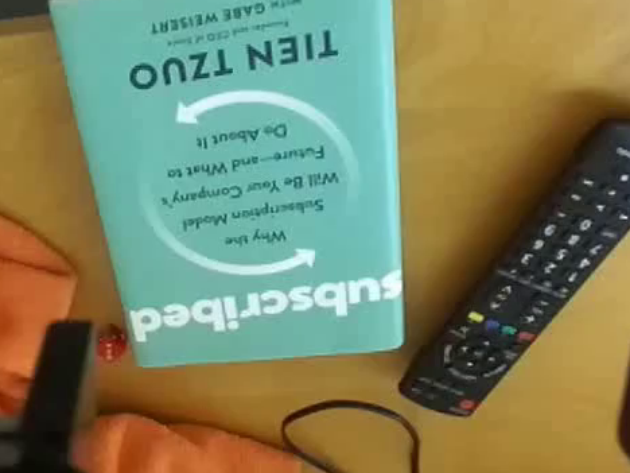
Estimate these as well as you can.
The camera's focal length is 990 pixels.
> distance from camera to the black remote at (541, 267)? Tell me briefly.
Around 55cm.
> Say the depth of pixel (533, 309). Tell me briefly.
It's roughly 57cm from the lens.
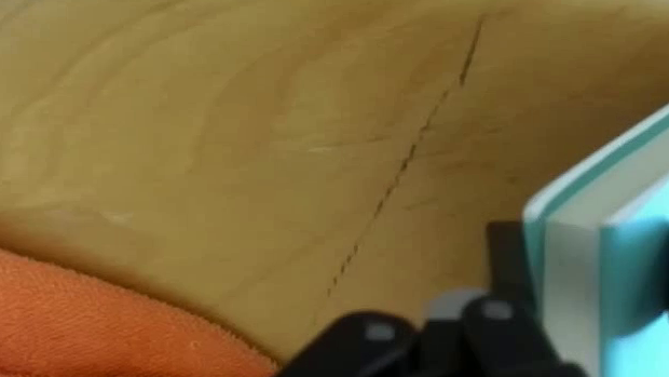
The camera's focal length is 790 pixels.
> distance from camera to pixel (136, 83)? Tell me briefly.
Around 25cm.
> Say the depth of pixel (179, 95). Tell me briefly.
It's roughly 25cm from the lens.
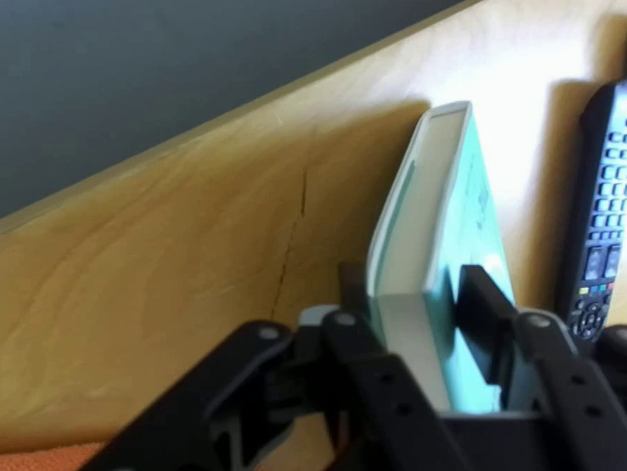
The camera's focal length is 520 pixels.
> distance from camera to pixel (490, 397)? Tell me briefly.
Around 19cm.
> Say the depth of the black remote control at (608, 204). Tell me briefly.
It's roughly 33cm from the lens.
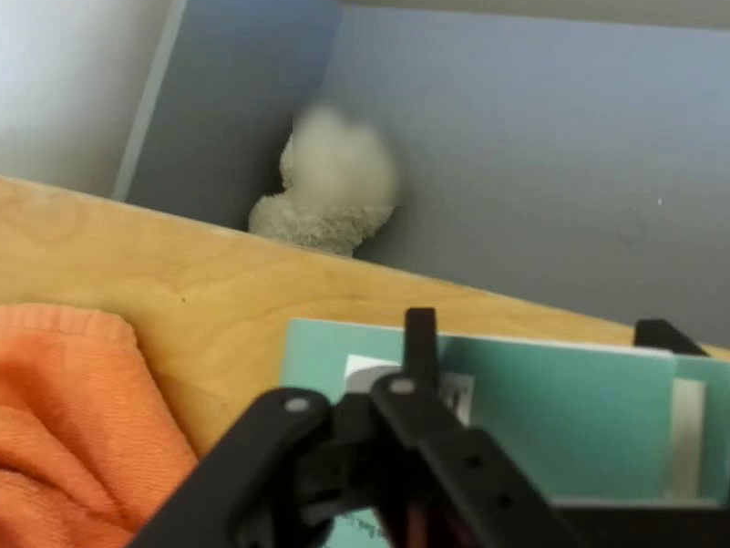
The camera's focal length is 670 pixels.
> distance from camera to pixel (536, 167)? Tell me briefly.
Around 47cm.
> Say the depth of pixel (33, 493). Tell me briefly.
It's roughly 26cm from the lens.
